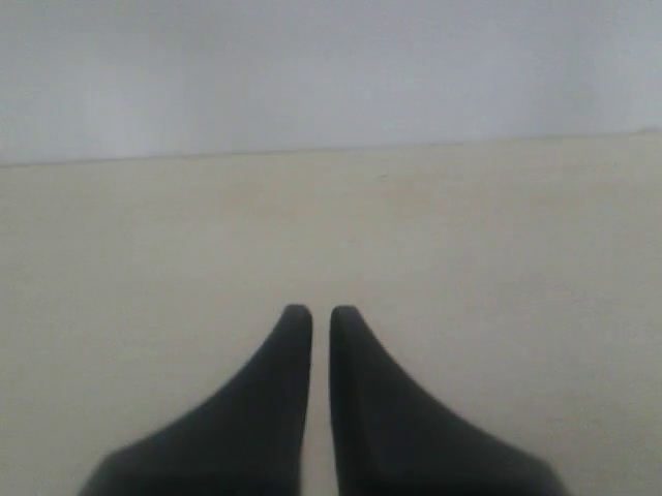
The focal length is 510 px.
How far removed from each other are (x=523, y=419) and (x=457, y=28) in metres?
0.339

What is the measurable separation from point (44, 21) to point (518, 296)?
19.30 inches

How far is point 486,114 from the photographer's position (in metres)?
0.534

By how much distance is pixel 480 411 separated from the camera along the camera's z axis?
1.178 feet

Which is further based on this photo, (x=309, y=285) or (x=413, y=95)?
(x=413, y=95)

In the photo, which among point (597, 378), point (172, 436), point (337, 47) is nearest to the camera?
point (172, 436)

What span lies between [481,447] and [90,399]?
1.277ft

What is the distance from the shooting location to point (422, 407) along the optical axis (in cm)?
7.4

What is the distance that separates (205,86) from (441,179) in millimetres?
263

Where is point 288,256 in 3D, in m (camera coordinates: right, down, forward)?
(-0.038, 0.030, 0.474)

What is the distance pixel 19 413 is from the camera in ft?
1.237

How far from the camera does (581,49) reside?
48.5 cm

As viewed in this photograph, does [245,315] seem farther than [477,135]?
No

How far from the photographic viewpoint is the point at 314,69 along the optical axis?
1.649 feet

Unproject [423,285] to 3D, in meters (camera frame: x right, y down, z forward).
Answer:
(0.082, 0.053, 0.442)

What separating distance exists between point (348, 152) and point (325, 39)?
0.440 feet

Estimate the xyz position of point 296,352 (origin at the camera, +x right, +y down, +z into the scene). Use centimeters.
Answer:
(-0.6, 2.3, 9.1)

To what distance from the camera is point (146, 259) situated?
1.576 feet

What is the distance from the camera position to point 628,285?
0.432 m

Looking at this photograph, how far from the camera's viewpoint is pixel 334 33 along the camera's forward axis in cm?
48.0

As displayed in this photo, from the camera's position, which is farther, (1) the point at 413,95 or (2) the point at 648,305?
(1) the point at 413,95

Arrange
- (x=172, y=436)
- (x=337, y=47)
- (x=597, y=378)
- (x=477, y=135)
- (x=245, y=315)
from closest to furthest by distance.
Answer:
1. (x=172, y=436)
2. (x=597, y=378)
3. (x=245, y=315)
4. (x=337, y=47)
5. (x=477, y=135)

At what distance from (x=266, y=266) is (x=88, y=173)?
0.849 ft
